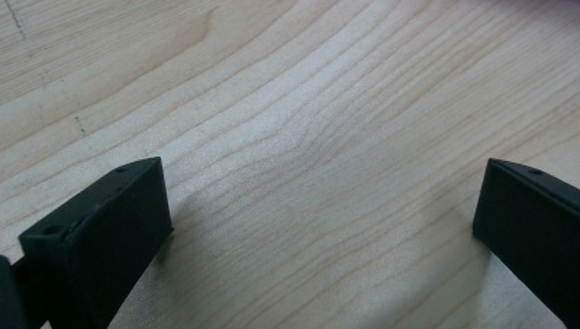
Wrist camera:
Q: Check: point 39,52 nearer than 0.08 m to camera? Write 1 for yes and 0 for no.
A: 0
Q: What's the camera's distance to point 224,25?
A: Around 0.134 m
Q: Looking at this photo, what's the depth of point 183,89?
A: Around 0.121 m
